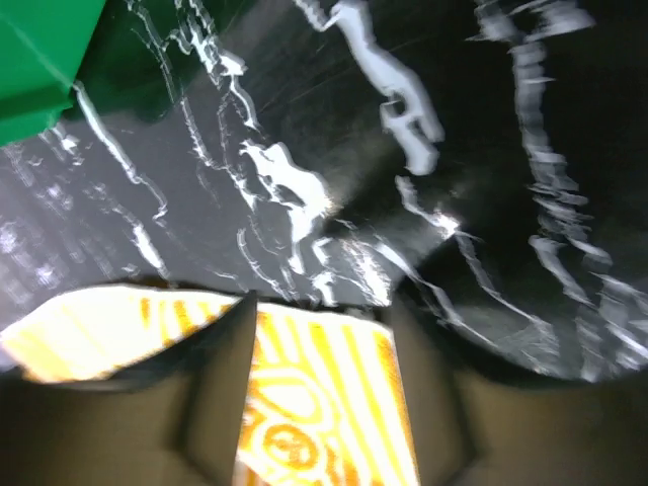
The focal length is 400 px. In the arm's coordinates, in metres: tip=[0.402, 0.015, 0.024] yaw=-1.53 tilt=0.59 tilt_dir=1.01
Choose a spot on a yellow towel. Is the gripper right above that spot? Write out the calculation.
Yellow towel: pixel (325, 415)
Where the gripper would land: (342, 277)
Gap right in the picture ≈ -0.009 m
Gap up in the picture ≈ -0.094 m
Picture right, in the arm's axes = (cos(yaw), sin(yaw)) = (cos(-1.53), sin(-1.53)) = (0.041, -0.999)
Picture up, in the arm's axes = (-sin(yaw), cos(yaw)) = (0.999, 0.041)
Move = gap right × picture right + gap up × picture up = -0.009 × (0.041, -0.999) + (-0.094) × (0.999, 0.041) = (-0.094, 0.005) m
Goal = tip + move = (0.402, 0.015) + (-0.094, 0.005) = (0.308, 0.020) m
Distance to move = √((-0.094)² + 0.005²) = 0.094 m
Lined up (within 0.02 m)? 0.094 ≥ 0.02, so no
